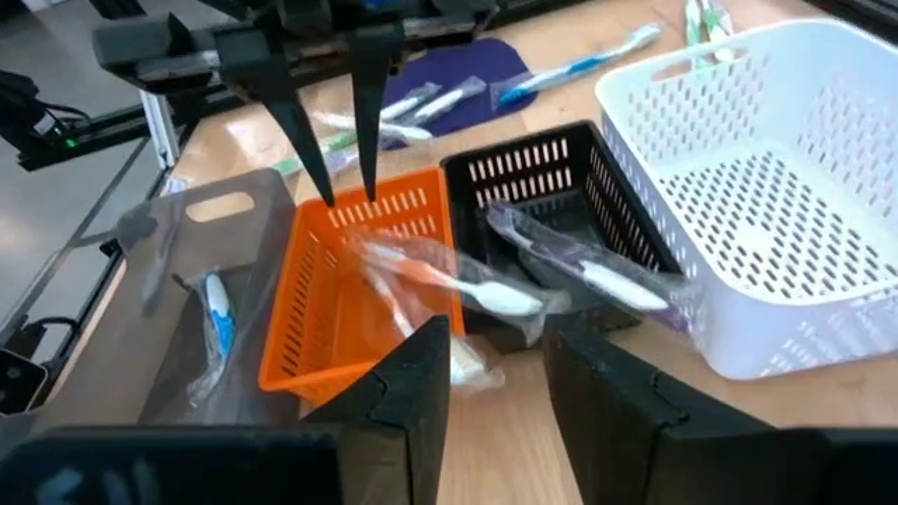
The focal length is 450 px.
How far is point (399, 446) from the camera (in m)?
0.05
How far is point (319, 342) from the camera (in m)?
0.30
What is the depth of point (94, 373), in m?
0.29
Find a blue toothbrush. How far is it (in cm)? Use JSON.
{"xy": [563, 75], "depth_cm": 45.7}
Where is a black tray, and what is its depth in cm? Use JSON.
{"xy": [550, 170], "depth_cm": 33.9}
